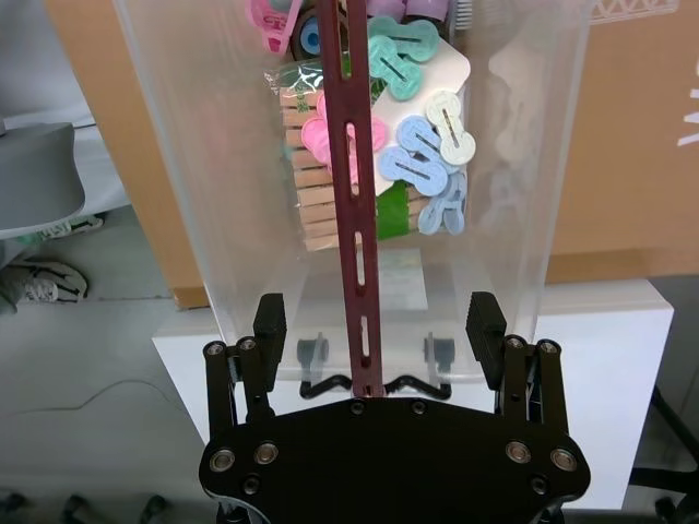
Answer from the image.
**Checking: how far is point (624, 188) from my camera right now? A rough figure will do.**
0.36 m

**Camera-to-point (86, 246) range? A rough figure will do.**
1.07 m

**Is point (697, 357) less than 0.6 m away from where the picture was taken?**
nope

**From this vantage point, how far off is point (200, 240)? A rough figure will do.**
0.23 m

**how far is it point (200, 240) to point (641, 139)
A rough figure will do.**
0.34 m

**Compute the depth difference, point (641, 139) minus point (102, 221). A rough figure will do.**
-0.69 m

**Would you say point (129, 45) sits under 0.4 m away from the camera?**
yep

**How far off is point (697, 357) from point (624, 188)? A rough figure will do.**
1.10 m

